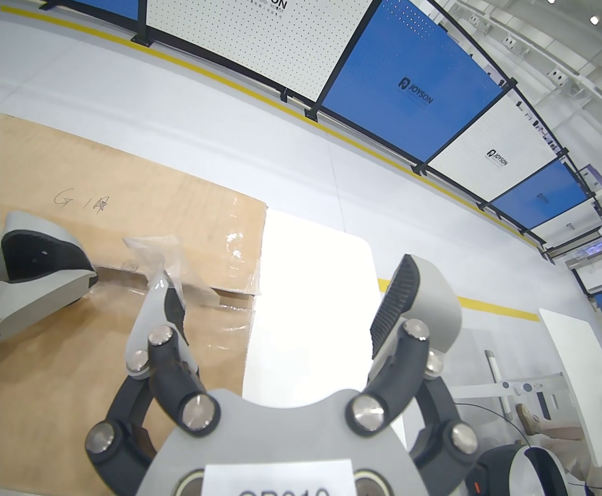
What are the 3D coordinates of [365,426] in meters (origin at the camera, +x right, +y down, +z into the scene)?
(0.018, 0.040, 0.054)

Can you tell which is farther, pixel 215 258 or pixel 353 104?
pixel 353 104

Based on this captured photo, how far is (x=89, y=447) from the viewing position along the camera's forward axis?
0.06 m

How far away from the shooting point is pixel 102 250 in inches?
5.79

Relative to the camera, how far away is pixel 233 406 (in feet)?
0.20

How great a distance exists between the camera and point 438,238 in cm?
205.7

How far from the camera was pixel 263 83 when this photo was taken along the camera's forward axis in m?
1.89

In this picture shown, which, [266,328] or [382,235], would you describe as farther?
[382,235]

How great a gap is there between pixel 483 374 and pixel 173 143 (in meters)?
2.41

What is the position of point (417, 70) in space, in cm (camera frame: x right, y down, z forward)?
(109.5, -161.2, 176.6)

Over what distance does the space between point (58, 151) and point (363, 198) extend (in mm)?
1824

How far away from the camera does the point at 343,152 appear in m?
2.00

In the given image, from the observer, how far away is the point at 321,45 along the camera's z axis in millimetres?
1639

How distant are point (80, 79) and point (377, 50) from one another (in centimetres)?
206.3

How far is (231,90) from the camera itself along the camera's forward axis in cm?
171.5

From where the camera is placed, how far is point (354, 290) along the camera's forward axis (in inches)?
18.15

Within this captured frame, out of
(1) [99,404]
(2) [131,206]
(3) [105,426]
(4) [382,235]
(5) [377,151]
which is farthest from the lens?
(5) [377,151]

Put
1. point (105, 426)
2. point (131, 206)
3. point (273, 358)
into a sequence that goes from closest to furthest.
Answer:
point (105, 426) → point (131, 206) → point (273, 358)

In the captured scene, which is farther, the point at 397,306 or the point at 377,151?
the point at 377,151

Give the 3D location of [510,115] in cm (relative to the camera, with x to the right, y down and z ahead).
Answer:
(225.2, -146.0, 203.6)

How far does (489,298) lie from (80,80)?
342.1 cm

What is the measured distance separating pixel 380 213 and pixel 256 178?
1.04m

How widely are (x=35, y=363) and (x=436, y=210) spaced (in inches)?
112.23
